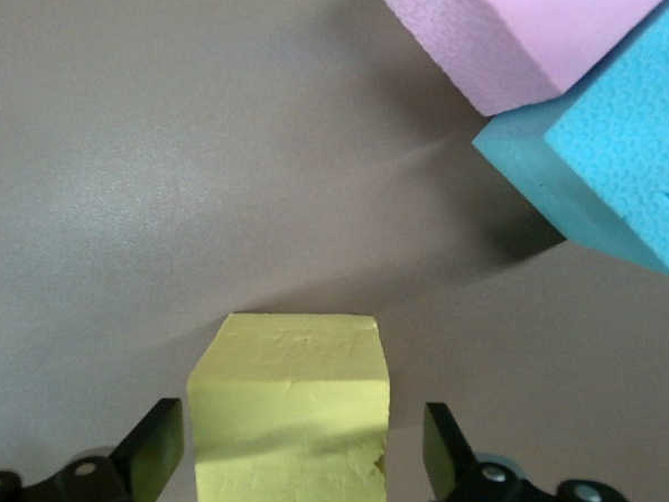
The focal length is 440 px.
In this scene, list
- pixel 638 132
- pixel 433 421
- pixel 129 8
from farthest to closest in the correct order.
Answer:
1. pixel 129 8
2. pixel 433 421
3. pixel 638 132

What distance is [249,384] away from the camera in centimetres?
13.0

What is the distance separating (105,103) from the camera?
0.170 m

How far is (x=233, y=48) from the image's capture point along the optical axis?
166 millimetres

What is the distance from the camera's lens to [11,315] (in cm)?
19.0

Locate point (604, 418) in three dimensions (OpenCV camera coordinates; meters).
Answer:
(0.124, 0.077, 0.197)

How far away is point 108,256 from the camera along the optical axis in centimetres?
18.3

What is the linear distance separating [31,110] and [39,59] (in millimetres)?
19

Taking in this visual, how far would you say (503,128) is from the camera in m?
0.147

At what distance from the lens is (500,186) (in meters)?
0.176

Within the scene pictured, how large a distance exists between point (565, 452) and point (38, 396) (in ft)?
0.815

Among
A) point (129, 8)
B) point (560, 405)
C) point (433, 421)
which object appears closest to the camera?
point (433, 421)

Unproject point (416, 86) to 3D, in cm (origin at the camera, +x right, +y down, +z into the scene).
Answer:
(3.1, -6.3, 16.8)

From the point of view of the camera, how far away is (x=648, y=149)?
0.365 feet

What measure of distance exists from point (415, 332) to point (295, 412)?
7.5 cm

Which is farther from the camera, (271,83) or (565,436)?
(565,436)

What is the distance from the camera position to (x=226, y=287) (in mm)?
186

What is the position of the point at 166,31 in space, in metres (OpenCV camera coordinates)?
(-0.064, -0.083, 0.164)

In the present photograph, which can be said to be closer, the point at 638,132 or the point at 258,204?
the point at 638,132

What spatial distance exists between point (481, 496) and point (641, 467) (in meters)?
0.163

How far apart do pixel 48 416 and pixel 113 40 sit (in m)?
0.170

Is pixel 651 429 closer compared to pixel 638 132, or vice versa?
pixel 638 132

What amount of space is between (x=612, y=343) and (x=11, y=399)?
27.5cm
